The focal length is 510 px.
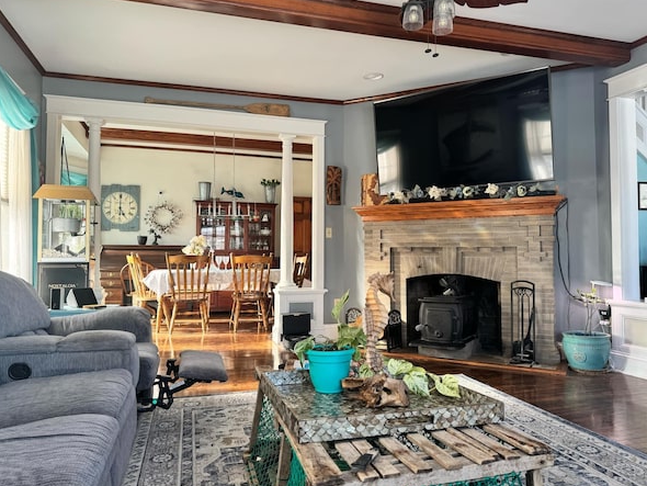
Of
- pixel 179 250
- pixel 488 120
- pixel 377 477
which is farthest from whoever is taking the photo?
pixel 179 250

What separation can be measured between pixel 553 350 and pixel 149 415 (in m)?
3.36

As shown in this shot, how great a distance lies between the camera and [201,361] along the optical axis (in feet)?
9.68

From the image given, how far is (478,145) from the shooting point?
189 inches

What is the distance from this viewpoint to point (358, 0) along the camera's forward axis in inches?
137

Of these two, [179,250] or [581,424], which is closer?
[581,424]

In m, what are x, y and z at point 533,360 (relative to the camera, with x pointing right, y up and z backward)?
(1.83, -1.02, -4.44)

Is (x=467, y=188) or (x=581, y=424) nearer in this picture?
(x=581, y=424)

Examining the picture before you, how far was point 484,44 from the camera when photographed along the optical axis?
3886 millimetres

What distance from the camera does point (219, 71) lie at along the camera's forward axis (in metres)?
4.91

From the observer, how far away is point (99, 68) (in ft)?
15.9

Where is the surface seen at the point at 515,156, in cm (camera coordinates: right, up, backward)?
(175, 79, -460)

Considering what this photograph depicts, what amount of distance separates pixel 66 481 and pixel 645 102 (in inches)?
244

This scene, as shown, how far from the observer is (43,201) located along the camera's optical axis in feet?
14.1

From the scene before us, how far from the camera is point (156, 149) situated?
877 cm

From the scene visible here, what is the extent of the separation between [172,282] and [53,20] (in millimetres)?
3053

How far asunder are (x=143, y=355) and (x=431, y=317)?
2.91 metres

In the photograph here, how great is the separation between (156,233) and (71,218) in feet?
14.4

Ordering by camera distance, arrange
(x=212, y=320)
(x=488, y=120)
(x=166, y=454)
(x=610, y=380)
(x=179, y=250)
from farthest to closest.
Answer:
(x=179, y=250)
(x=212, y=320)
(x=488, y=120)
(x=610, y=380)
(x=166, y=454)

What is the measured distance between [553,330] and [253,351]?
282 centimetres

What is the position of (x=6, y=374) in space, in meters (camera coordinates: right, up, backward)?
(-1.42, -0.59, -2.32)

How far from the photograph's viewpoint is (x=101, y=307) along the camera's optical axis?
3.91 meters

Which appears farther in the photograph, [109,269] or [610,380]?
[109,269]
